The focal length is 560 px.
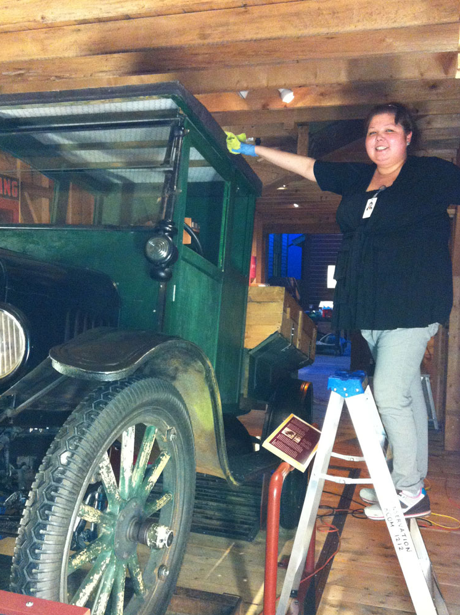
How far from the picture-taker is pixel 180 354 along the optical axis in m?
1.85

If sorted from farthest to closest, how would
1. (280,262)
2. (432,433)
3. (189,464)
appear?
(280,262) → (432,433) → (189,464)

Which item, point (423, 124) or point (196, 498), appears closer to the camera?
point (196, 498)

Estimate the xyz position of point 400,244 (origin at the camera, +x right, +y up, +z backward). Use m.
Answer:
(0.65, 0.24, -2.13)

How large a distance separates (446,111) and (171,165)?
10.7ft

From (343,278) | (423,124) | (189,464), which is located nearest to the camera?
(189,464)

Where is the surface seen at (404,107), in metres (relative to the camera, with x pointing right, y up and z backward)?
(0.71, 0.81, -2.28)

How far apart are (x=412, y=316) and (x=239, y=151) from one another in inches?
43.7

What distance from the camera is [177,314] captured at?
2150mm

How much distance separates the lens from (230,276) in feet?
9.25

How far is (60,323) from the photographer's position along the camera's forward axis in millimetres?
1862

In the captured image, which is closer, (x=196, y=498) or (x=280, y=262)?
(x=196, y=498)

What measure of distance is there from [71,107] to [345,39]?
1.89 m

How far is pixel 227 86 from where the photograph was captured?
3.91 metres

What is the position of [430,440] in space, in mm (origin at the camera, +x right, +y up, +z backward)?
(1995, -1323, -5538)

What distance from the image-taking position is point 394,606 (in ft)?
7.30

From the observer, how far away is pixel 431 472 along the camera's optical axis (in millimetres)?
4325

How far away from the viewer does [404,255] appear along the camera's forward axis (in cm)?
211

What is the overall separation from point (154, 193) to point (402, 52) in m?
1.90

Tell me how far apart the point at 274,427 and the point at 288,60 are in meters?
2.15

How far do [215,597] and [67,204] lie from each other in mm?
1573

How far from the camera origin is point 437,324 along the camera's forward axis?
7.05 ft

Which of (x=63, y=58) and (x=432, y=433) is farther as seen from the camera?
(x=432, y=433)
